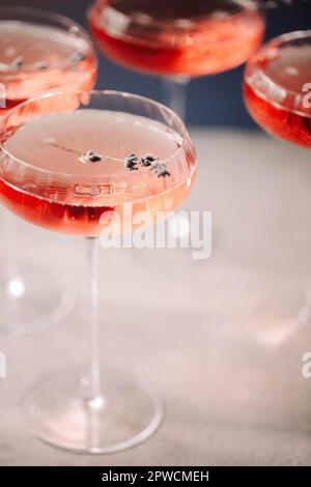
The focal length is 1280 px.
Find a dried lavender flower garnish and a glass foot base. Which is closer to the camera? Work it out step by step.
Dried lavender flower garnish: pixel (128, 161), depth: about 59.7 cm
Glass foot base: pixel (93, 421), depth: about 70.1 cm
Depths: 59.7 < 70.1
Closer: dried lavender flower garnish
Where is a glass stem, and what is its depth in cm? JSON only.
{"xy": [93, 322], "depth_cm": 69.6}
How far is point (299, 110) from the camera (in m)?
0.650
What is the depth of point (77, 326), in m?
0.761
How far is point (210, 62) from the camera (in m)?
0.736
